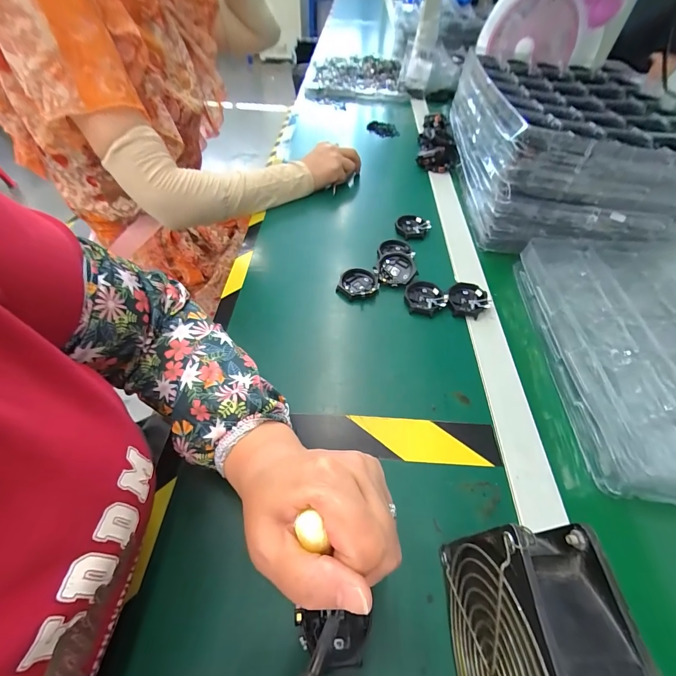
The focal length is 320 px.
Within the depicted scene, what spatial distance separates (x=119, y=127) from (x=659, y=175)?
0.675m

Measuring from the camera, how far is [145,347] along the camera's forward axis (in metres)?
0.254

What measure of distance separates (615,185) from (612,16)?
69.2 cm

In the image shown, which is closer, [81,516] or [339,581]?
[339,581]

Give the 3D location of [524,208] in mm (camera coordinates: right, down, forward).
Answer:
(255, -177, 433)

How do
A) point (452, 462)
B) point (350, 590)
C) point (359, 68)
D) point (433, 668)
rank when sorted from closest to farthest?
point (350, 590)
point (433, 668)
point (452, 462)
point (359, 68)

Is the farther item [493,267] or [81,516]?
[493,267]

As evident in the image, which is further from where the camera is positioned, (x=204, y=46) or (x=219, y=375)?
(x=204, y=46)

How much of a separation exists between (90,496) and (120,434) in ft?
0.128

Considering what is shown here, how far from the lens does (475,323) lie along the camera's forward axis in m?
0.383

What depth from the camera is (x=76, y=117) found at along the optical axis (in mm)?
401

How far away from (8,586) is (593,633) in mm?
248

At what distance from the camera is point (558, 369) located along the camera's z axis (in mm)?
340

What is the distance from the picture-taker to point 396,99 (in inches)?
38.16

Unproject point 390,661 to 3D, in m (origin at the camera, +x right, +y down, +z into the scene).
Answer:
(0.035, 0.214, 0.210)

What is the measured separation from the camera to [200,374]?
9.49 inches

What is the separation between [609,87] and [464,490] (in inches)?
30.26

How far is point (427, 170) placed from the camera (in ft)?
2.149

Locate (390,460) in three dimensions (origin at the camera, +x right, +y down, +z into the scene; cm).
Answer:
(4.7, 10.8, 28.2)

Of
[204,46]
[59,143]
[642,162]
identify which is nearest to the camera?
[642,162]

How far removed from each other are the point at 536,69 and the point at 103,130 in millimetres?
783

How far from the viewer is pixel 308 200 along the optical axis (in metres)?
0.556

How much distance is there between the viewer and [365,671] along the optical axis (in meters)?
0.207
